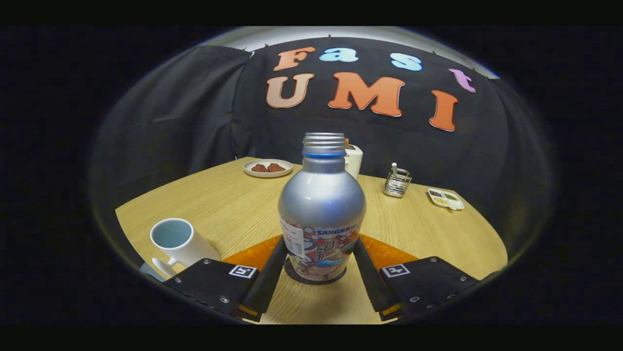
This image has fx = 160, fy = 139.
I want the one farther from the camera, the point at (299, 220) or the wooden table near (233, 194). wooden table near (233, 194)
Tell me the distance from the camera to the point at (374, 74). (in centimetres) 59.8
Estimate the camera's range to the point at (236, 271). (in centimetres) 6.8
depth from camera for the point at (302, 258)
(in centimetres) 12.0
Which is further off, the point at (301, 131) or the point at (298, 197)? point at (301, 131)
please estimate depth for the point at (320, 97)
(in centimetres) 74.6
